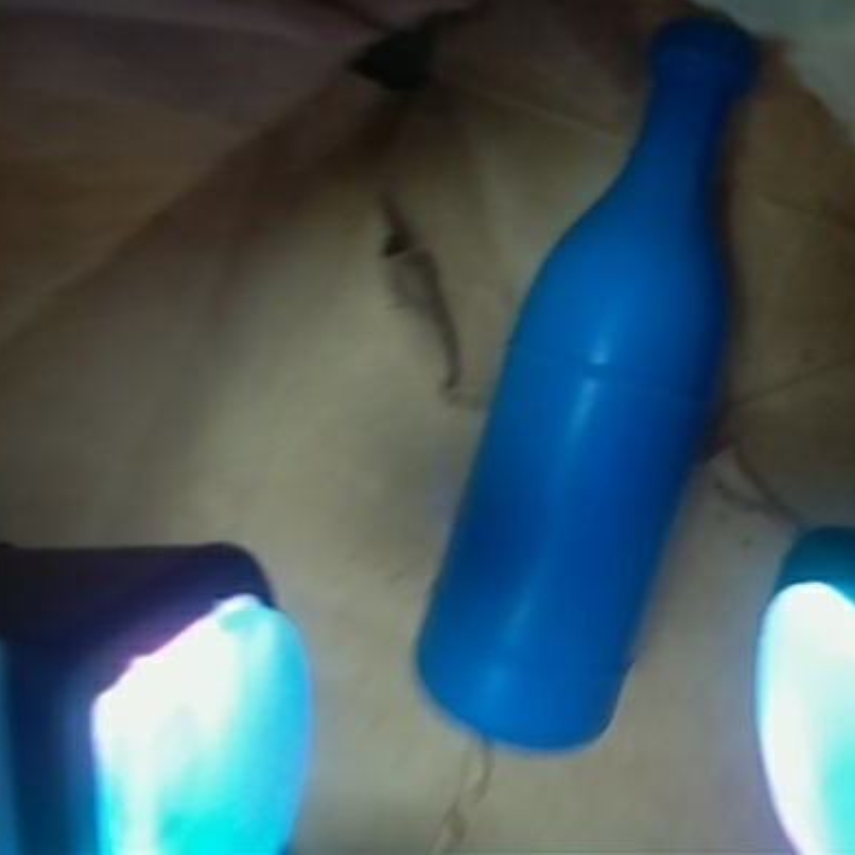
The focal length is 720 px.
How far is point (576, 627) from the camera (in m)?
0.10
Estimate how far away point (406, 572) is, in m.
0.14
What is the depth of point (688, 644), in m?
0.13
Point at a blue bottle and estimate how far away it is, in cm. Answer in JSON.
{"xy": [609, 374], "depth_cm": 10.1}
